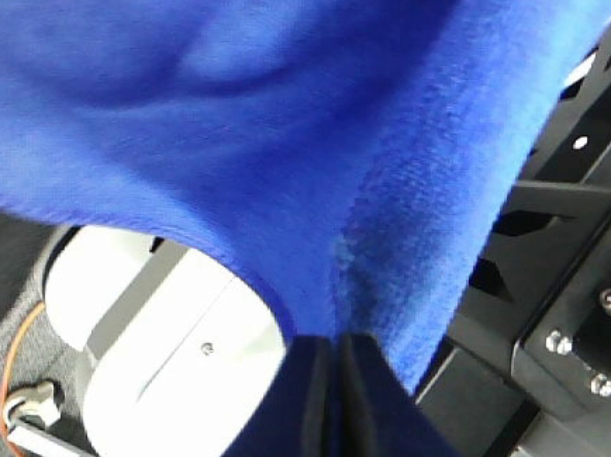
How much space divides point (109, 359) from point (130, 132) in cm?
28.9

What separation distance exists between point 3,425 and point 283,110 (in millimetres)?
888

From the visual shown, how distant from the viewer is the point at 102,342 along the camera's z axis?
47.6cm

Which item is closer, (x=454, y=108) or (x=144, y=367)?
(x=454, y=108)

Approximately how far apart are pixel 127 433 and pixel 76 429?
586mm

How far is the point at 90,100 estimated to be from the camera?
191 mm

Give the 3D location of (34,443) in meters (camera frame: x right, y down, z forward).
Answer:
(-0.349, 0.277, 0.927)

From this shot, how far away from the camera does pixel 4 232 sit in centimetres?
20.3

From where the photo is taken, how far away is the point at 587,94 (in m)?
0.366

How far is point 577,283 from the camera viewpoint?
259 millimetres

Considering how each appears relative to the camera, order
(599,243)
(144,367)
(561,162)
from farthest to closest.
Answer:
1. (144,367)
2. (561,162)
3. (599,243)

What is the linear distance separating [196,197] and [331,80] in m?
0.051

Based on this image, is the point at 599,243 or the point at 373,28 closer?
the point at 373,28

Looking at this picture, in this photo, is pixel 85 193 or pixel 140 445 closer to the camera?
pixel 85 193

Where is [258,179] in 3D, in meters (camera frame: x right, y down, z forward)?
(-0.013, -0.013, 0.189)

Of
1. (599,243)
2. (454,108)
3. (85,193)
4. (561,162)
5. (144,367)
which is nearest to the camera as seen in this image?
(454,108)

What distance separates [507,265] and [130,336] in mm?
254

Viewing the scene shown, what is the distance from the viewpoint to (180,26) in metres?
0.198

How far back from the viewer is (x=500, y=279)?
0.300 m

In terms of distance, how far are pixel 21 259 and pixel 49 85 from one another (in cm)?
5.3

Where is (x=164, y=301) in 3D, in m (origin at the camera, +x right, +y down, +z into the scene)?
(-0.089, 0.046, 0.443)

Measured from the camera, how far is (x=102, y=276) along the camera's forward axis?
0.622 meters

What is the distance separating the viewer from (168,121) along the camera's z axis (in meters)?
0.195
